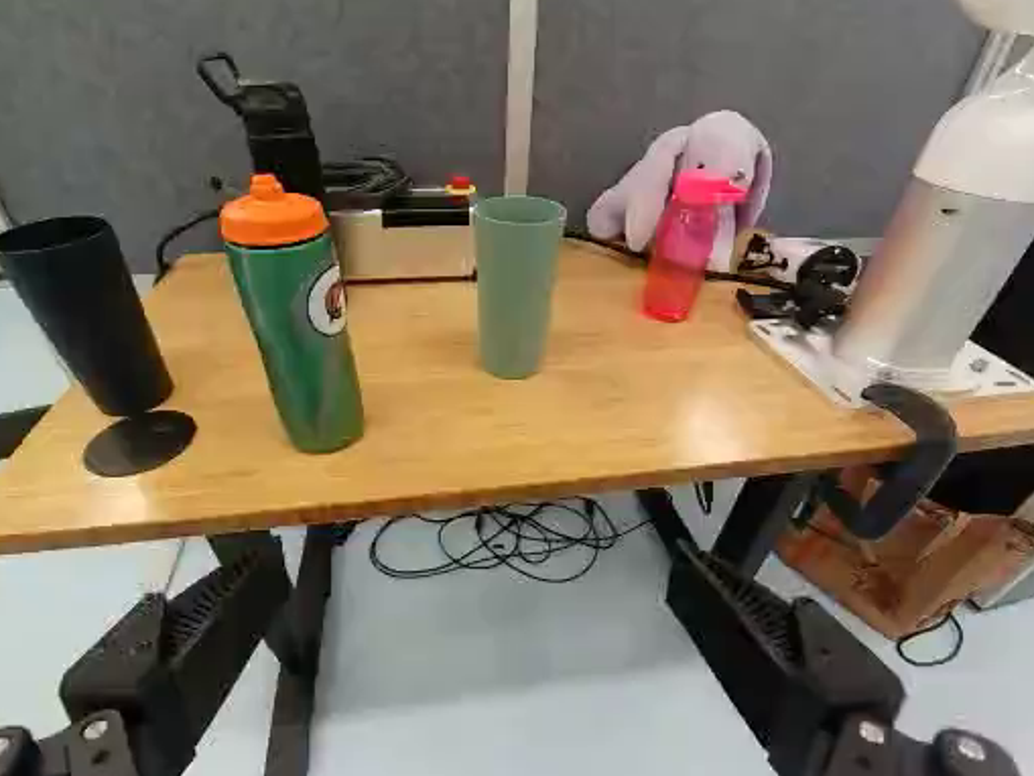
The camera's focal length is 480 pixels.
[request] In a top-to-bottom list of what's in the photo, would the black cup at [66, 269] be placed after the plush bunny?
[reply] Yes.
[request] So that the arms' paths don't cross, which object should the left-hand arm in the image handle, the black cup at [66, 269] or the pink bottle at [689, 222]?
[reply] The black cup.
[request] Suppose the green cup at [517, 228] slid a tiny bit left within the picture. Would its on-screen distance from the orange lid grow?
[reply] No.
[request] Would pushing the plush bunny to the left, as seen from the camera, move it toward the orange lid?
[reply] Yes.
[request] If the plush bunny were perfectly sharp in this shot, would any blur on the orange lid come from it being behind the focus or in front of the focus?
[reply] In front of the focus.
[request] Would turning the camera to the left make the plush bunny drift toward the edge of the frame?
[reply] Yes.
